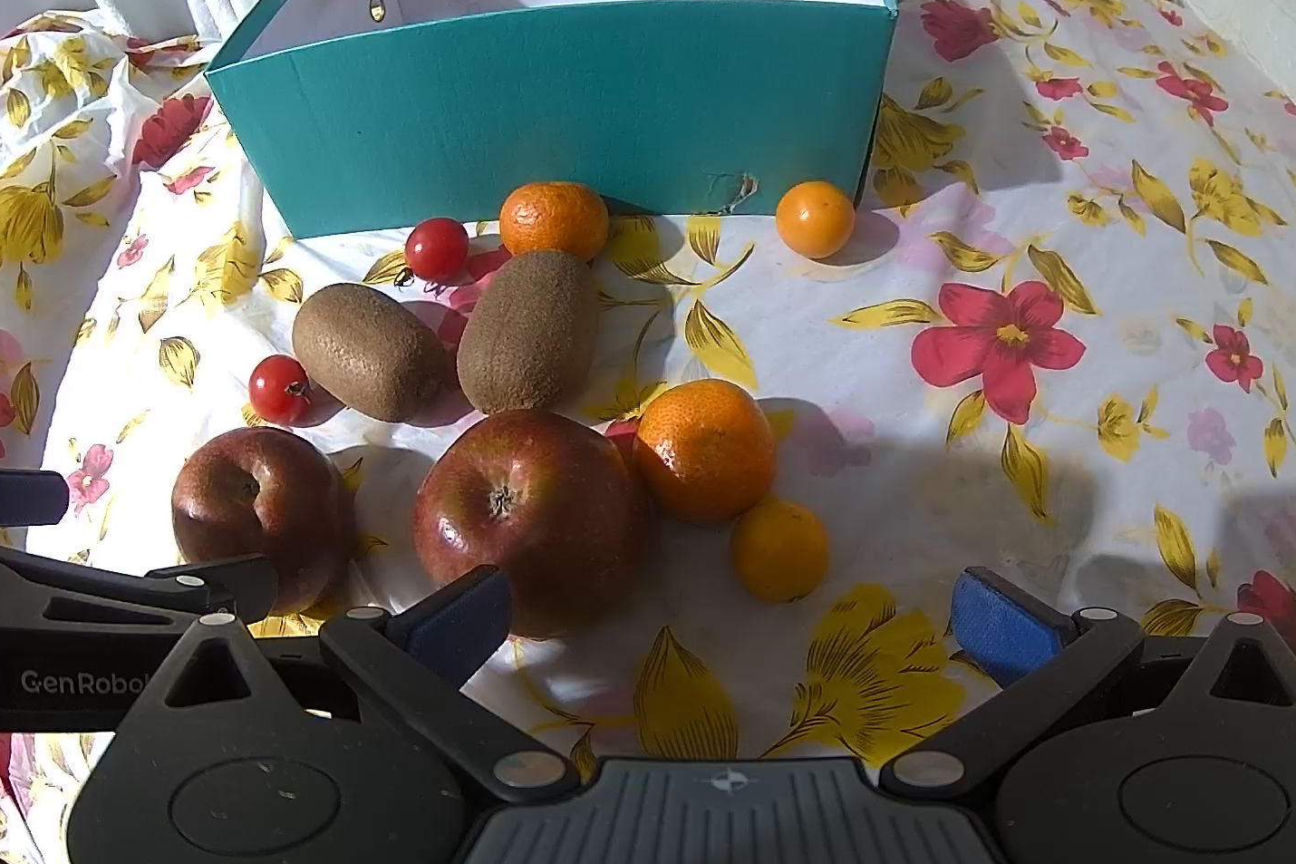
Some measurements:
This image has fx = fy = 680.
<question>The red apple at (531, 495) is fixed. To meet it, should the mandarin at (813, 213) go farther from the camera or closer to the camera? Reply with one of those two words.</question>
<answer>Closer.</answer>
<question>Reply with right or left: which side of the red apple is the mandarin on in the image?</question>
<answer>Right.</answer>
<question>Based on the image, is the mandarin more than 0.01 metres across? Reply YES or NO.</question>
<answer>YES.</answer>
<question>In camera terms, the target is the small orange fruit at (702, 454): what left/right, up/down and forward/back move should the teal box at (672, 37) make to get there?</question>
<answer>Right by 0.012 metres, down by 0.143 metres, back by 0.009 metres.</answer>
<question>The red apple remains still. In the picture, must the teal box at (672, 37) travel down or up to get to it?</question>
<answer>Down.</answer>
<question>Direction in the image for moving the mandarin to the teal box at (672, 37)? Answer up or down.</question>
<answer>Up.</answer>
